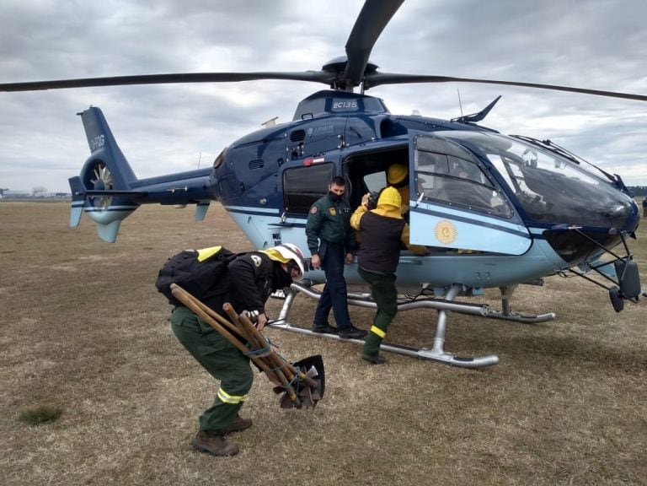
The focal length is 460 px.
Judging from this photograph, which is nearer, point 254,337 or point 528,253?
point 254,337

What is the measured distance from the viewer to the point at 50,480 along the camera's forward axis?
2867 mm

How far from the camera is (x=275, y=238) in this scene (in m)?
6.34

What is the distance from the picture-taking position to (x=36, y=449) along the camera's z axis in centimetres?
321

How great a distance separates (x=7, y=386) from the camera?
425cm

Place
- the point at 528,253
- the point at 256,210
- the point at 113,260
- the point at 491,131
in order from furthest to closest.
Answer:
the point at 113,260 → the point at 256,210 → the point at 491,131 → the point at 528,253

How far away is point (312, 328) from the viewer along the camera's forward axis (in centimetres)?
557

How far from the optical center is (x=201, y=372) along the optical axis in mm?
4516

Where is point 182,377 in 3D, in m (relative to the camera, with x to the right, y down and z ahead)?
(-1.34, 1.28, 4.41)

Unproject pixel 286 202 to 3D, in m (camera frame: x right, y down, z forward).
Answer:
(-0.48, -0.53, 6.09)

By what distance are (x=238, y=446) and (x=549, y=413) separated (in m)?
2.40

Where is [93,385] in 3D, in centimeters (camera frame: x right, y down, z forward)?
(-212, 131, 427)

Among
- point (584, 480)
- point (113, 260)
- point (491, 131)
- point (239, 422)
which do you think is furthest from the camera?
point (113, 260)

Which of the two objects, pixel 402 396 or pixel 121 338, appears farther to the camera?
pixel 121 338

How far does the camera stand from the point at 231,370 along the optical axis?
3102 millimetres

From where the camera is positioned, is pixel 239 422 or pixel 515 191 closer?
pixel 239 422

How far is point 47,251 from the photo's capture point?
13594 mm

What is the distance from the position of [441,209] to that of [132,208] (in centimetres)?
765

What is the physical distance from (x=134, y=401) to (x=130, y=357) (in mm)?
1150

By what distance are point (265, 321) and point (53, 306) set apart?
5584 mm

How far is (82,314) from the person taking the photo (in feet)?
21.9

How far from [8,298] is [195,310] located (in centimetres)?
653

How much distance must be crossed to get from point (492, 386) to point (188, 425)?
8.56ft
